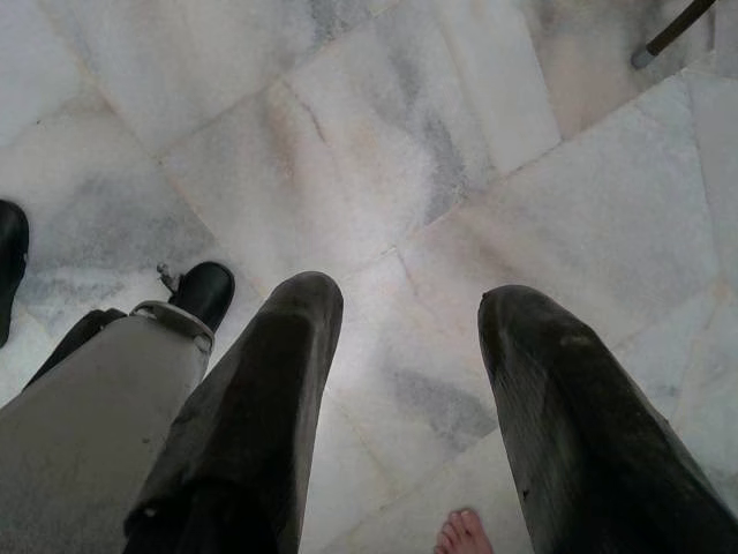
Euclidean the black shoe at (x=205, y=289)–the point at (x=408, y=417): 37 centimeters
the black shoe at (x=205, y=289) depth estimate: 63 centimeters
the point at (x=408, y=417) observed depth: 75 centimeters
the point at (x=439, y=533) range from camera: 79 centimeters
more distant: the point at (x=534, y=395) or the point at (x=422, y=510): The point at (x=422, y=510)
the point at (x=19, y=214) observed depth: 60 centimeters
the point at (x=322, y=126) z-depth: 64 centimeters
lens-to-point at (x=447, y=176) distance: 68 centimeters
